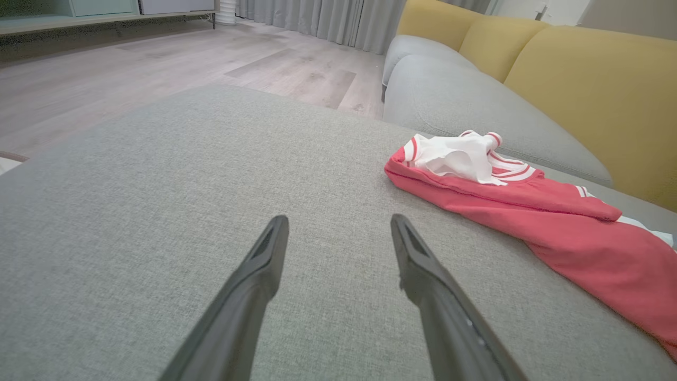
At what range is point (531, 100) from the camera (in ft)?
3.766

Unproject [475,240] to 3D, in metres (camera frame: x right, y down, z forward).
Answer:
(0.125, 0.036, 0.238)

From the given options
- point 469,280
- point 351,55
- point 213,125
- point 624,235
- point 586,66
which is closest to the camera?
point 469,280

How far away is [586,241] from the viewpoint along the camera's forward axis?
219 mm

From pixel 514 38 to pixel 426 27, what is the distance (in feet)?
3.821

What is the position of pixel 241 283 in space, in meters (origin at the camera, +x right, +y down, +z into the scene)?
(-0.028, 0.023, 0.073)

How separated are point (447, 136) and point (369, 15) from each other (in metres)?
3.283

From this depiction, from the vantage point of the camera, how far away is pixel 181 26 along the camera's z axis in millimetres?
2311

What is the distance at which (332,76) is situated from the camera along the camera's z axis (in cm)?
199.1

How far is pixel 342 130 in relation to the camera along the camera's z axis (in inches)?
14.51

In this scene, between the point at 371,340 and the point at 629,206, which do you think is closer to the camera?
the point at 371,340

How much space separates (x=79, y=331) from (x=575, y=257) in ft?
1.193

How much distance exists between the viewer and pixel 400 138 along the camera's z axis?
0.392 metres

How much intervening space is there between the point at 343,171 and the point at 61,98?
140.5 cm

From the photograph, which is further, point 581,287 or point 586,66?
point 586,66

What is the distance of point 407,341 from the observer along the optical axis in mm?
167

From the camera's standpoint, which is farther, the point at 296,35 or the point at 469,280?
the point at 296,35

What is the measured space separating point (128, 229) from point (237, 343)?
0.182m

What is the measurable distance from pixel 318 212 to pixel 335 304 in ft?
0.270

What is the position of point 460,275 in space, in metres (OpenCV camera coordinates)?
(0.098, 0.060, 0.207)

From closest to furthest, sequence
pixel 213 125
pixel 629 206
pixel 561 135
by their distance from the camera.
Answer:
1. pixel 213 125
2. pixel 629 206
3. pixel 561 135

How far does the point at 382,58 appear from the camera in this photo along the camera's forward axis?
3079 mm

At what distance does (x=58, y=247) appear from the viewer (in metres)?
0.168
